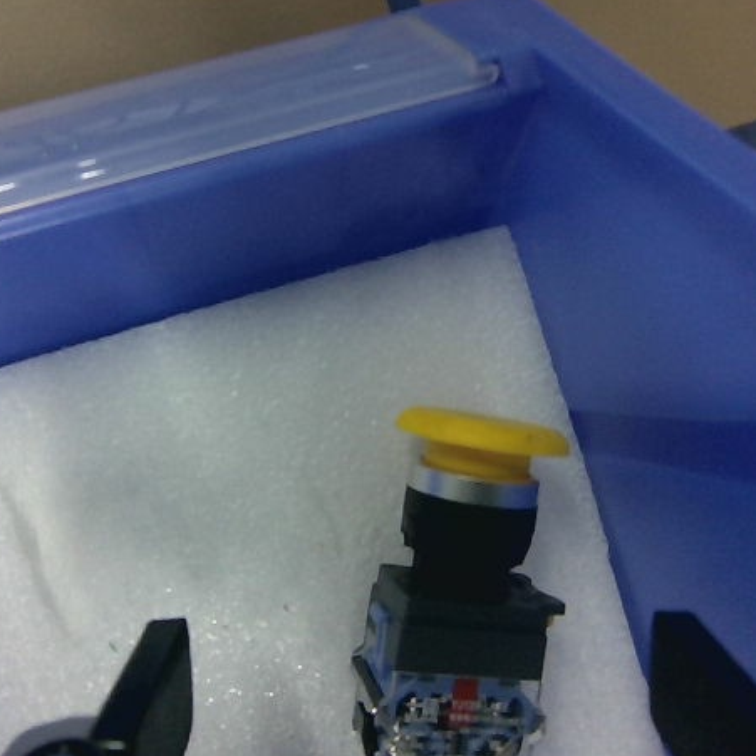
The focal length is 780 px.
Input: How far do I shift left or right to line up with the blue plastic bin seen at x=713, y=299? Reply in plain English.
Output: To line the gripper up with the blue plastic bin seen at x=713, y=299, it needs to move 4.8 cm right.
